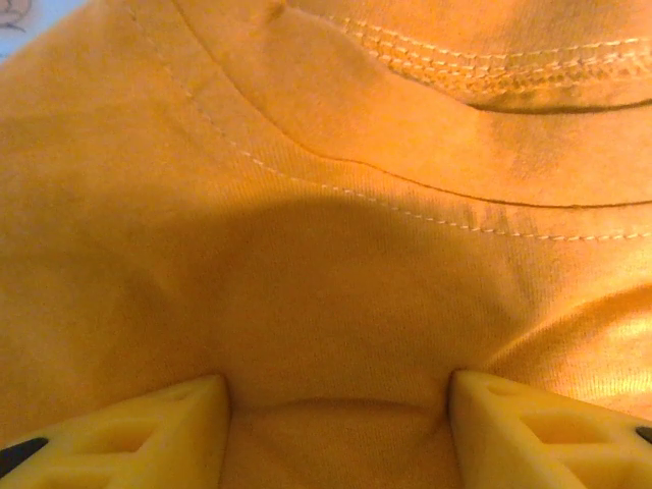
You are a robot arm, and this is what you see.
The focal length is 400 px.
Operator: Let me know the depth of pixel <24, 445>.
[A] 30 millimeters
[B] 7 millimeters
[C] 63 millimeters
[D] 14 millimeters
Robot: [C]
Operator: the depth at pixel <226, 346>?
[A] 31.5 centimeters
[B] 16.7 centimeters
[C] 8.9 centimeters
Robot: [C]
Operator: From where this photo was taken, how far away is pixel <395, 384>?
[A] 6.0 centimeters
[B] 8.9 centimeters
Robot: [B]
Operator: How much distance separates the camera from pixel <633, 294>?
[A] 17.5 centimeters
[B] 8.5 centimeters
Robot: [B]
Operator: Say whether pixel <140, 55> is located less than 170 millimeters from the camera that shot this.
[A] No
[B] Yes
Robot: [B]
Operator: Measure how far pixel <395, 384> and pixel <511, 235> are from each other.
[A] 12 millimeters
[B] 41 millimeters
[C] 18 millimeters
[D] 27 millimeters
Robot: [B]
